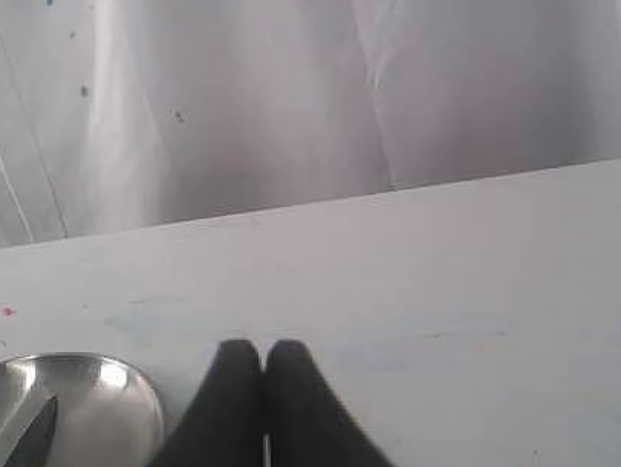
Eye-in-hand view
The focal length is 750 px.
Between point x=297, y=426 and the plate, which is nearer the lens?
point x=297, y=426
